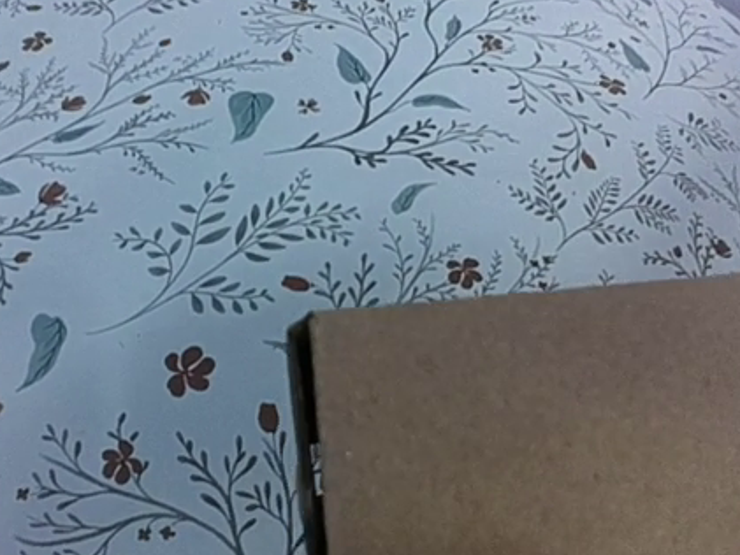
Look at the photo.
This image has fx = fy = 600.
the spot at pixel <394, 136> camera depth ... 254 millimetres.
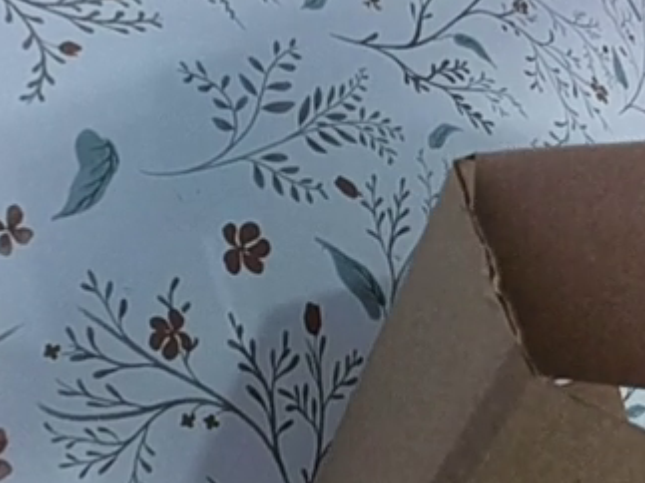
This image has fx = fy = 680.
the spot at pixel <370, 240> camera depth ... 226 millimetres.
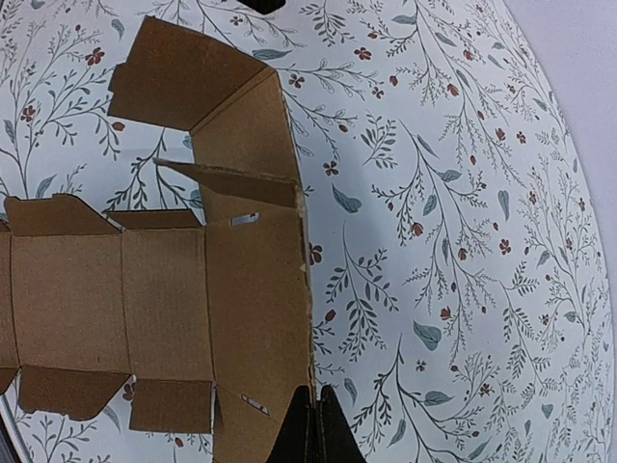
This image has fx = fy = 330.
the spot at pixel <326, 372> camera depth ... 229 millimetres.
